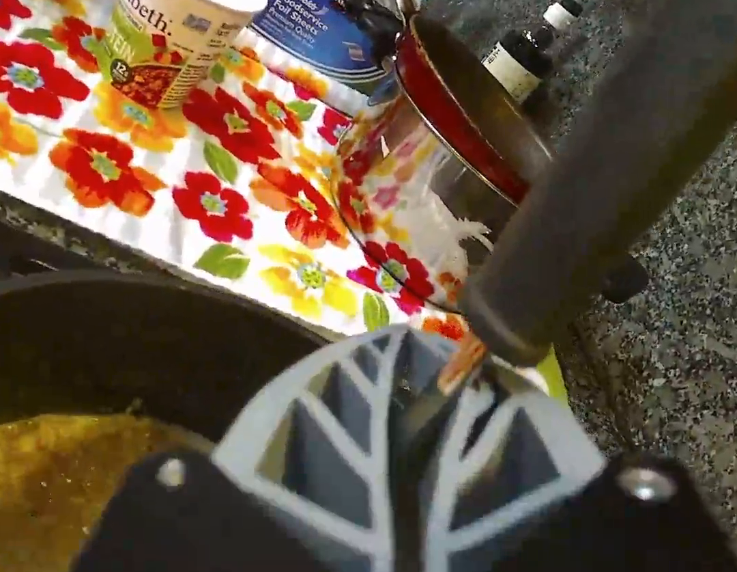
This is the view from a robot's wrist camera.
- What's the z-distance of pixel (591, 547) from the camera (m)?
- Around 0.069 m
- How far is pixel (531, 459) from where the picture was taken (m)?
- Around 0.087 m
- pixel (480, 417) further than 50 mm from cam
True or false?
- True
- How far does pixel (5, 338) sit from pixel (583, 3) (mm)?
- Around 855 mm
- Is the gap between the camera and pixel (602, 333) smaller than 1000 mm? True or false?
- True
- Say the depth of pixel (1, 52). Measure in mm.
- Around 358 mm
